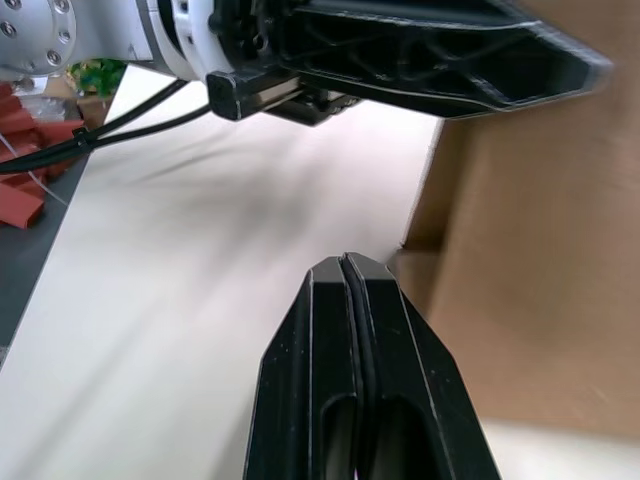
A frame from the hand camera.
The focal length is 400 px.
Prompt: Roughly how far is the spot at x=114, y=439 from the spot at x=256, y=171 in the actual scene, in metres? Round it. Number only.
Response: 0.16

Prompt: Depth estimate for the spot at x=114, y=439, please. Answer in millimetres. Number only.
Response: 133

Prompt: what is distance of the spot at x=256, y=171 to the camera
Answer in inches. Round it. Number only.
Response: 9

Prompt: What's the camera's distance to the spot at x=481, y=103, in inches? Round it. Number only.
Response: 3

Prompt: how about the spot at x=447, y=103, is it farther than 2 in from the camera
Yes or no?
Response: yes

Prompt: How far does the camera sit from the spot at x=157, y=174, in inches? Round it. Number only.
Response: 9

